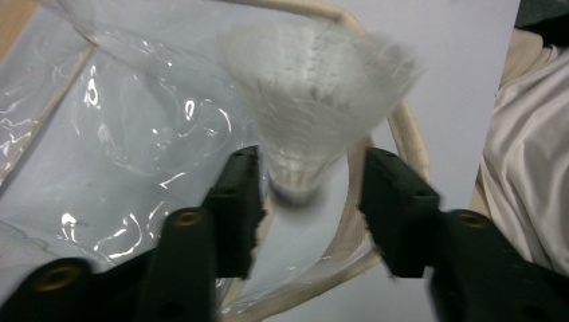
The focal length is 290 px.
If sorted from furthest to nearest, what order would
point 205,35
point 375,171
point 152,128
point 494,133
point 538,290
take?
point 494,133, point 205,35, point 152,128, point 375,171, point 538,290

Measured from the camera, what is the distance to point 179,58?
0.31 metres

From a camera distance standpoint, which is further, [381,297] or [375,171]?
[381,297]

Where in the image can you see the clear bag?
(121, 134)

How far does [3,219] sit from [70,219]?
57 millimetres

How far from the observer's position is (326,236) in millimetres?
282

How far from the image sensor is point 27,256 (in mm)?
257

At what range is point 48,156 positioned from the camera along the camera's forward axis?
0.28 m

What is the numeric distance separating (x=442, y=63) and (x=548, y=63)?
0.19 meters

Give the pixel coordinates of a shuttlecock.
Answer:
[316,94]

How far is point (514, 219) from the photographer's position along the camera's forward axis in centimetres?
33.8

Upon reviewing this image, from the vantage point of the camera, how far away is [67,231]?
267mm

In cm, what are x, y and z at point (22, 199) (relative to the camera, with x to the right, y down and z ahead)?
(-24.5, 3.5, 26.9)

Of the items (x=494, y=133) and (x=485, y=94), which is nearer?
(x=485, y=94)

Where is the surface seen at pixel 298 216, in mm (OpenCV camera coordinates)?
(13, 54, 283)

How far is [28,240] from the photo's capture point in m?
0.26

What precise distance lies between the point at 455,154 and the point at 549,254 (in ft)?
0.52

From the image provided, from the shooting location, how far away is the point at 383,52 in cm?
32.8

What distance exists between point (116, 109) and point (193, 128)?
0.268 feet
